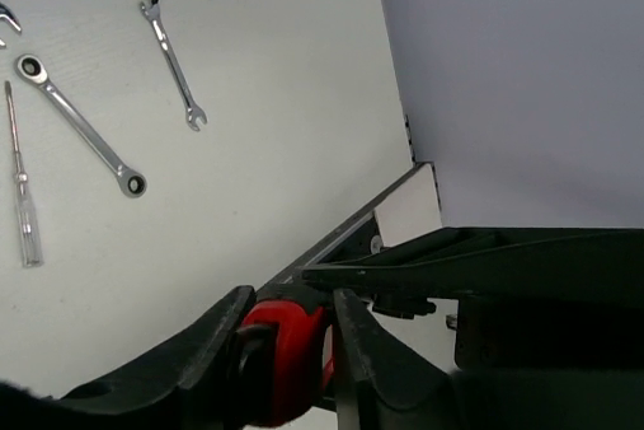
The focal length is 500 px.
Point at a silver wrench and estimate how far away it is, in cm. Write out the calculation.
Position in the image: (31, 70)
Opposite edges: (20, 57), (141, 194)
Apparent size = sqrt((141 - 20)^2 + (194 - 57)^2) = 183 px
True size: about 13.7 cm
Distance = focal length * true size / apparent size = 500 * 13.7 / 183 = 37.4 cm
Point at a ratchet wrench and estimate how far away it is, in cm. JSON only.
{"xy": [194, 112], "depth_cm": 47.6}
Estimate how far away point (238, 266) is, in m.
0.532
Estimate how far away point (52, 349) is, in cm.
39.1
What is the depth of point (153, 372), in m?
0.083
